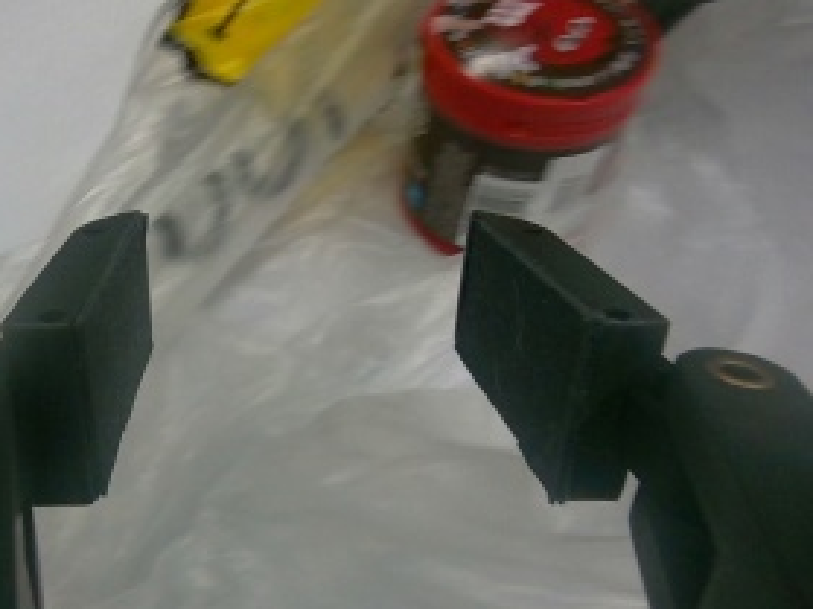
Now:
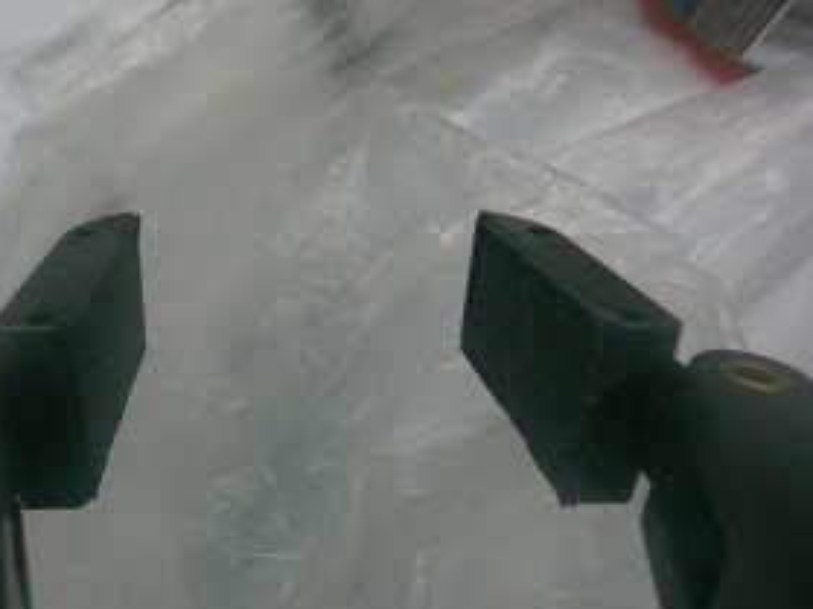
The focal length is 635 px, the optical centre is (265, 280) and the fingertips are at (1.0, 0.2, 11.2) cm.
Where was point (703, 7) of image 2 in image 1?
[428, 211]
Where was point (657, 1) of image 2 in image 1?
[407, 205]
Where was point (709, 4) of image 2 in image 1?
[430, 209]
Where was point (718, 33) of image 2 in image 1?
[439, 229]
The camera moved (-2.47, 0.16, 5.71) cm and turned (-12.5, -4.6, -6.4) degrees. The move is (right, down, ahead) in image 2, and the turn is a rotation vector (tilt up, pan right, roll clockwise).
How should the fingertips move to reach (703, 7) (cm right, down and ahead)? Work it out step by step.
Same point in image 1: (428, 211)
Lens distortion: small
With the camera's turn undone = (428, 211) rotated by (12.5, 4.6, 6.4) degrees = (508, 85)
Shift in x = 508 - 703 = -195 px
Pixels from centre = 508 - 265 = 243 px
Depth = (focal length × move right - pixels from centre × move ahead) / shift = (635 × (-2.47) - 243 × 5.71) / (-195) = (-1568.45 - 1387.53) / (-195) = -2955.98 / (-195) = 15.2 cm
Right of the camera = (x - centre x) × depth / focal length = (703 - 265) × 15.2 / 635 = 10.5 cm
Down from the camera = (y - centre y) × depth / focal length = (7 - 280) × 15.2 / 635 = -6.5 cm
From the fingertips = (right, down, depth) - fingertips = (10.5, -6.5, 15.2) - (1.0, 0.2, 11.2) = (9.5, -6.7, 4.0) cm
Between the fingers? no
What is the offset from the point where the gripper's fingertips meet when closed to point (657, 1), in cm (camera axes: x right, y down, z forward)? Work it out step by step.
Same point in image 1: (407, 205)
Lens distortion: small
With the camera's turn undone = (407, 205) rotated by (12.5, 4.6, 6.4) degrees = (486, 76)
Shift in x = 486 - 657 = -171 px
Pixels from centre = 486 - 265 = 221 px
Depth = (focal length × move right - pixels from centre × move ahead) / shift = (635 × (-2.47) - 221 × 5.71) / (-171) = (-1568.45 - 1261.91) / (-171) = -2830.36 / (-171) = 16.6 cm
Right of the camera = (x - centre x) × depth / focal length = (657 - 265) × 16.6 / 635 = 10.2 cm
Down from the camera = (y - centre y) × depth / focal length = (1 - 280) × 16.6 / 635 = -7.3 cm
From the fingertips = (right, down, depth) - fingertips = (10.2, -7.3, 16.6) - (1.0, 0.2, 11.2) = (9.2, -7.5, 5.4) cm
Between the fingers? no
